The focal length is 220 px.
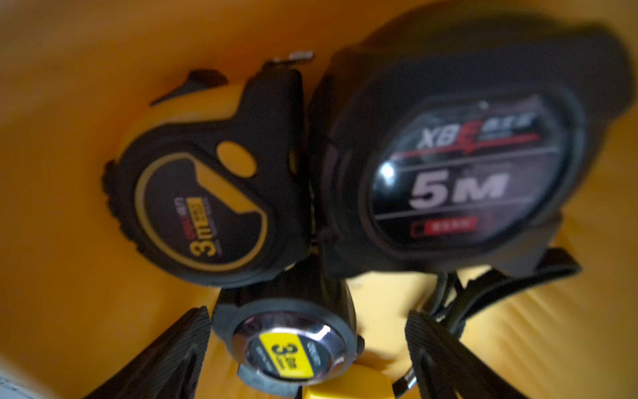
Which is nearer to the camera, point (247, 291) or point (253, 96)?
point (253, 96)

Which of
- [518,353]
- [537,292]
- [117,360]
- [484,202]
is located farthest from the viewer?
[518,353]

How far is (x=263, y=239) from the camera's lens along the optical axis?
6.8cm

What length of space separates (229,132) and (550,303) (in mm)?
152

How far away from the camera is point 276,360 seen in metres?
0.093

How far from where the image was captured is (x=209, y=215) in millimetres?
65

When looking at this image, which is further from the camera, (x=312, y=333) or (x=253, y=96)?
(x=312, y=333)

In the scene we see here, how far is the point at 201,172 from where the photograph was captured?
6.0 centimetres

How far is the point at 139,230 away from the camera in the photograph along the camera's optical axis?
68 millimetres

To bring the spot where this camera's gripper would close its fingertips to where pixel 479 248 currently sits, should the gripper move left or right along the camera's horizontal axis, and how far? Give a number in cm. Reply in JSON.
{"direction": "right", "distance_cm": 4.4}

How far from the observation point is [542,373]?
0.391ft

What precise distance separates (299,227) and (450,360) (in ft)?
0.201

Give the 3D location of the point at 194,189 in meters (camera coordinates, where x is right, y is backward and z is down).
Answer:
(-0.032, -0.062, -0.002)

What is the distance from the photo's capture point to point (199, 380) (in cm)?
11.5

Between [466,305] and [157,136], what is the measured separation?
12.6cm

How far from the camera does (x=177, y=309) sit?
100 mm

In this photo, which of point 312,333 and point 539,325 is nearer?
point 312,333

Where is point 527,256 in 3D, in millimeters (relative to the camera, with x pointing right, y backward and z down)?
(61, -62, 16)

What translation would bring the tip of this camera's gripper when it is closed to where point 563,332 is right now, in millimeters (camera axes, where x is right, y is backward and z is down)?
(116, -7, 8)

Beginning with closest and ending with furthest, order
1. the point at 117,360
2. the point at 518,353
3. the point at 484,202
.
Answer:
the point at 484,202 < the point at 117,360 < the point at 518,353

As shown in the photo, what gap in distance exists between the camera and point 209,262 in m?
0.072

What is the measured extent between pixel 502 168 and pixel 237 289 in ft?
0.288

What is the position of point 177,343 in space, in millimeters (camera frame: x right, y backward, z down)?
(-45, -76, 47)

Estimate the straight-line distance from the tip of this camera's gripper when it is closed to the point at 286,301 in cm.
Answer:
2.4

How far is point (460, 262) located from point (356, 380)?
11.9 cm

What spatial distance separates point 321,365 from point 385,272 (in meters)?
0.057

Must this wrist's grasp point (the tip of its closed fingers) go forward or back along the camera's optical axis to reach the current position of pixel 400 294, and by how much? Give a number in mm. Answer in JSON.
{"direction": "forward", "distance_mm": 28}
